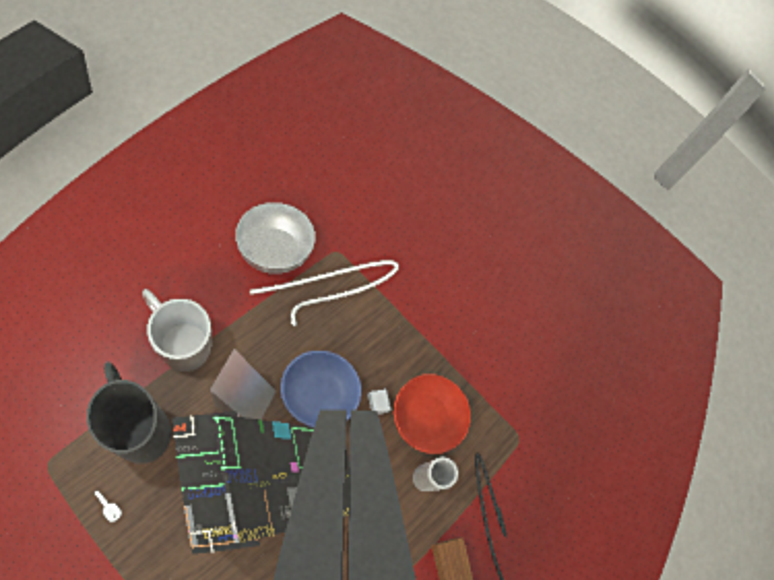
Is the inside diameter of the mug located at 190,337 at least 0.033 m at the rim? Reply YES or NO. YES
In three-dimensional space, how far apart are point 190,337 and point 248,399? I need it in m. approximately 0.116 m
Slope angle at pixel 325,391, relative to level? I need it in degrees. approximately 0 deg
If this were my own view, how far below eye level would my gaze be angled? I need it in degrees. approximately 58 deg
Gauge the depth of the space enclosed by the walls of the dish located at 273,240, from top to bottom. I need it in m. approximately 0.035 m
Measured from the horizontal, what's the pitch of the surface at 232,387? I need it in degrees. approximately 54 deg
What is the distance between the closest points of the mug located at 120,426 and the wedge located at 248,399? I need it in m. approximately 0.059 m
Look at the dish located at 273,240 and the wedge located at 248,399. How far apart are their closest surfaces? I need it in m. approximately 0.132 m
